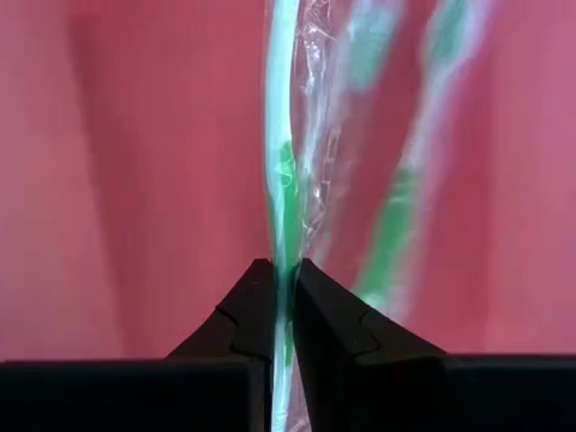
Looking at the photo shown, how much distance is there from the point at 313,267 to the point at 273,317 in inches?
1.16

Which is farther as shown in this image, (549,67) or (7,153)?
(7,153)

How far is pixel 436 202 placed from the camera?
0.501ft

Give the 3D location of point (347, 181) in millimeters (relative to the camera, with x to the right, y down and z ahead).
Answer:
(22, -13, 153)

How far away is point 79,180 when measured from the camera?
165 mm

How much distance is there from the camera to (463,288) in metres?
0.16

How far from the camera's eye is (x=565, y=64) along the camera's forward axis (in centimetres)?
14.1

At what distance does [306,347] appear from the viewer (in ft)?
0.28

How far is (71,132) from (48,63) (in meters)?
0.03

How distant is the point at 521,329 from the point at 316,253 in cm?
8.6

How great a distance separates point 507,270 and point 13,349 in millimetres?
234

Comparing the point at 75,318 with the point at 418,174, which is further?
the point at 75,318

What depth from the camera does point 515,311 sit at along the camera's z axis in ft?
0.53

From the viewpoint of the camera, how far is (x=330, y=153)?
0.15 m

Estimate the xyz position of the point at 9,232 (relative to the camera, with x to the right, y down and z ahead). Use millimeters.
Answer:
(-133, 8, 173)

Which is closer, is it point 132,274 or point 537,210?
point 537,210

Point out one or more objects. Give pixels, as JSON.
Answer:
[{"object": "green-and-white toothbrush", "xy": [279, 180]}]

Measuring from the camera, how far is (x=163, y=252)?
0.17 m
